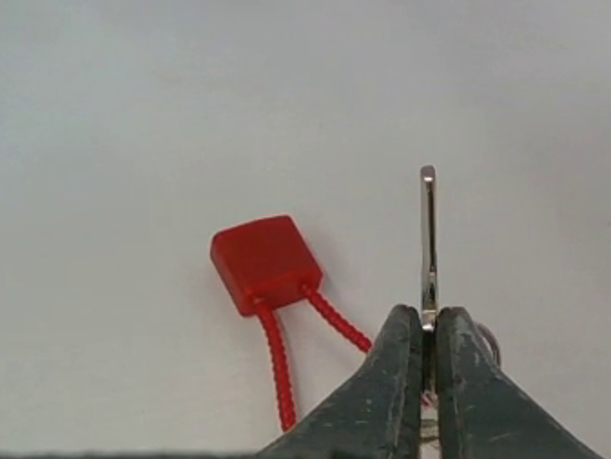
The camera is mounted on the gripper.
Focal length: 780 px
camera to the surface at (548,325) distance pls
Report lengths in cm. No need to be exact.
about 32 centimeters
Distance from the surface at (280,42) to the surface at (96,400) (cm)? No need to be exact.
about 23 centimeters
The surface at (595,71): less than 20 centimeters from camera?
no
